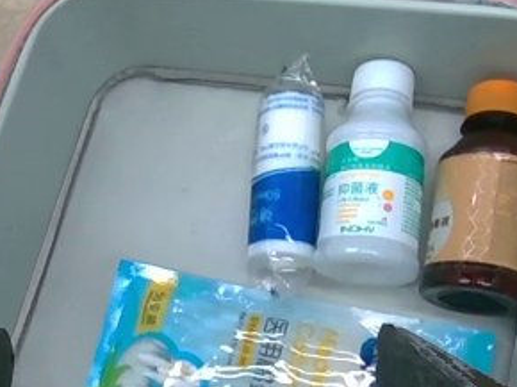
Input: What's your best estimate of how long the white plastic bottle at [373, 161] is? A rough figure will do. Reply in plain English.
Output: The longest side of the white plastic bottle at [373, 161] is approximately 0.10 meters.
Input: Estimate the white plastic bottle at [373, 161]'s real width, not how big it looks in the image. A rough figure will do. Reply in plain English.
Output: The physical width of the white plastic bottle at [373, 161] comes out to 0.04 meters.
